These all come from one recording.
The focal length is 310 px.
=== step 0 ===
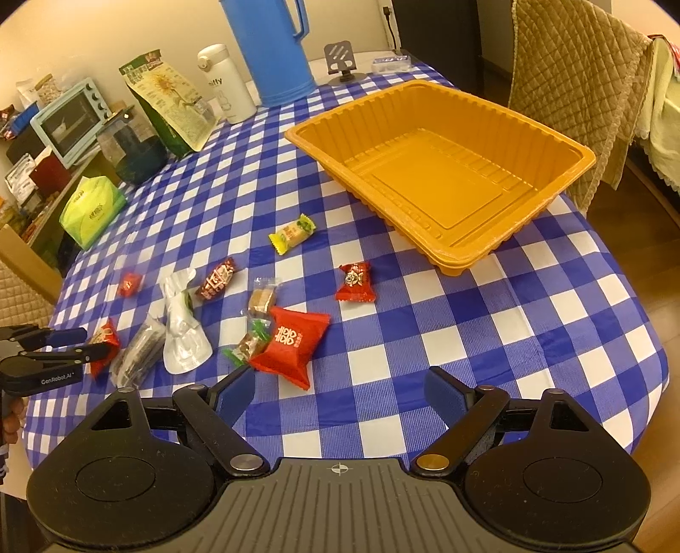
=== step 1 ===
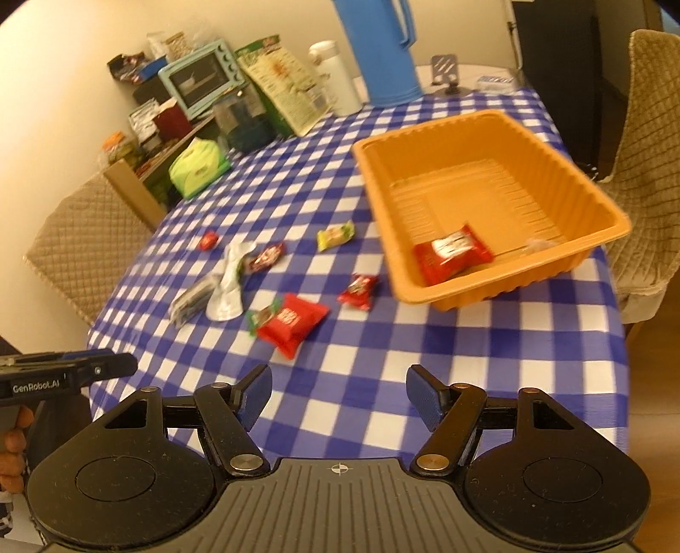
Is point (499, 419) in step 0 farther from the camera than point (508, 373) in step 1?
no
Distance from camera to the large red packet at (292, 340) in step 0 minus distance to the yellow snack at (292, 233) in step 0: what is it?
-3 inches
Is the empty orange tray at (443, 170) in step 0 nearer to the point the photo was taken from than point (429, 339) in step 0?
no
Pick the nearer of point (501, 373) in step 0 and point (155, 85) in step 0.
point (501, 373) in step 0
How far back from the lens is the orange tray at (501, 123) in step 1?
13 inches
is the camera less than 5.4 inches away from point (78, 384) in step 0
no
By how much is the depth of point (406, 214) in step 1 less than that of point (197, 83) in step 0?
27 inches
